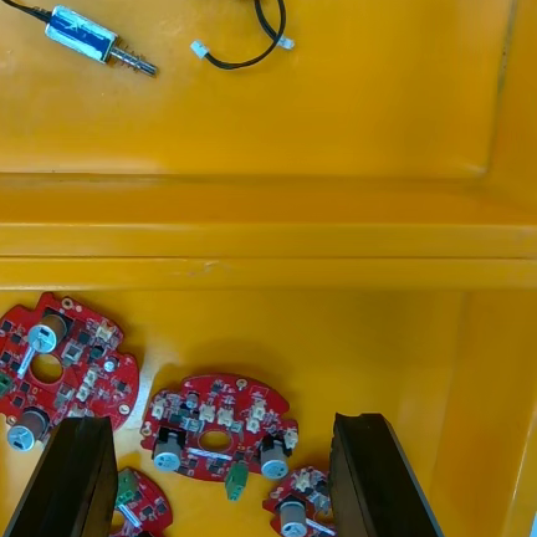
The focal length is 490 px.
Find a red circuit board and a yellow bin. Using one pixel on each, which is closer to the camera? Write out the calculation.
Red circuit board: at (245, 413), depth ≈ 28.7 cm
Yellow bin: at (382, 205), depth ≈ 22.6 cm
Comparison: 22.6 < 28.7
Closer to the camera: yellow bin
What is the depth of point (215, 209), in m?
0.216
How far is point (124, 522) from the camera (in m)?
0.312
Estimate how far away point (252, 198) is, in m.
0.232
